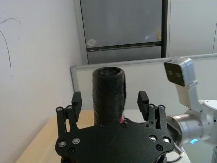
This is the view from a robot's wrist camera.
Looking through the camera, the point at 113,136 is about 4.1 in away.
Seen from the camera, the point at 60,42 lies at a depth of 28.0 in.
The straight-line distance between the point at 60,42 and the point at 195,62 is 30.8 in.
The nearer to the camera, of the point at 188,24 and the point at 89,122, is the point at 89,122.
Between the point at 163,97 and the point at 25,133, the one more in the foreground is the point at 25,133.
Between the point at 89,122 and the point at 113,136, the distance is 19.3 in.
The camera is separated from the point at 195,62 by 31.1 in.
